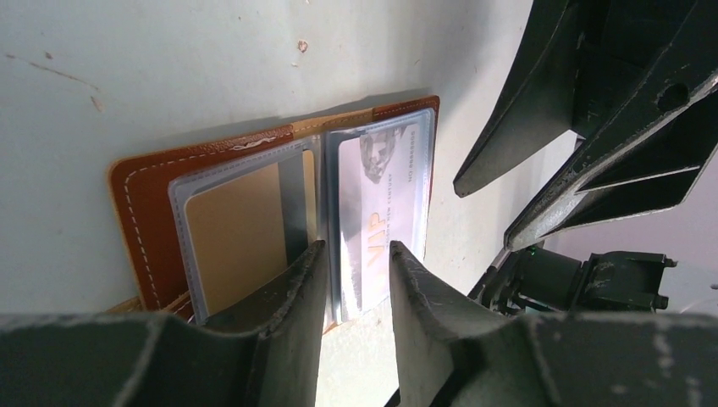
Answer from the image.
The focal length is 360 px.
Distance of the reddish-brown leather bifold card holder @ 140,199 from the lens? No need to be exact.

Approximately 4 inches

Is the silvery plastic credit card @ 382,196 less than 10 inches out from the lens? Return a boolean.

True

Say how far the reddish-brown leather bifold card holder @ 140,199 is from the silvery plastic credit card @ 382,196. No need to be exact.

Approximately 4 inches

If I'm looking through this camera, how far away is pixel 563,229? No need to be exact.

Approximately 7 inches

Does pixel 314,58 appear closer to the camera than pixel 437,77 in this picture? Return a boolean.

True

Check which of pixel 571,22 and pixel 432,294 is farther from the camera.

Pixel 571,22

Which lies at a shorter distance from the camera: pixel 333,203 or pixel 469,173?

Pixel 333,203

